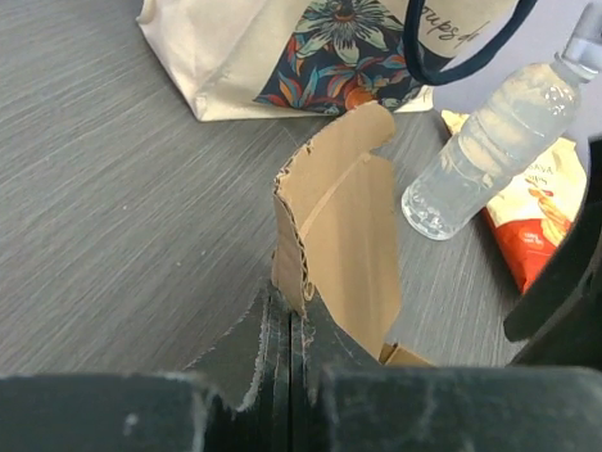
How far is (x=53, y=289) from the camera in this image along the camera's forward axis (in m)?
0.298

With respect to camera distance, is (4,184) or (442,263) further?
(442,263)

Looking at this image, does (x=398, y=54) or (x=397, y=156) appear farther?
(x=397, y=156)

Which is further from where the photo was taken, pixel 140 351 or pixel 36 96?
pixel 36 96

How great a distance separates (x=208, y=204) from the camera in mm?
393

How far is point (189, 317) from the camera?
0.324 meters

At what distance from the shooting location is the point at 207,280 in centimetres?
34.8

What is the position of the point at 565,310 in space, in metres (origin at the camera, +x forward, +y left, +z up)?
(0.195, -0.103, -0.033)

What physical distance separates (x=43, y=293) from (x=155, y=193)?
0.374ft

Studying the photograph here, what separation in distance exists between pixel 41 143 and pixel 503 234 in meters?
0.412

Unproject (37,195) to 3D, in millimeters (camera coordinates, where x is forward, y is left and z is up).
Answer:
(334, 176, 20)

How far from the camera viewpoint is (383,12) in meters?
0.428

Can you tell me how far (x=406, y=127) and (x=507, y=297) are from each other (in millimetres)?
233

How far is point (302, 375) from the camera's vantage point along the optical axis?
0.079 meters

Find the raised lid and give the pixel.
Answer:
(338, 209)

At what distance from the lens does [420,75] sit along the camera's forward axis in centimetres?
42.7

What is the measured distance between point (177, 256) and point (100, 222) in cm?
5.6

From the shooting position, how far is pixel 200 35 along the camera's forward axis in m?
0.435
